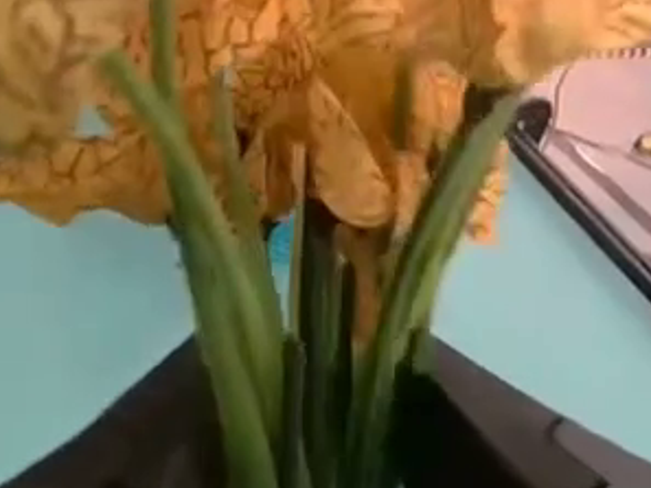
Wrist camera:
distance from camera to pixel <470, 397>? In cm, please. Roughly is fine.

approximately 8 centimeters

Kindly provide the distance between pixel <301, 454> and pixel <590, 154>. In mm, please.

approximately 2767 millimeters

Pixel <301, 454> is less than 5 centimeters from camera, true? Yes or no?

no

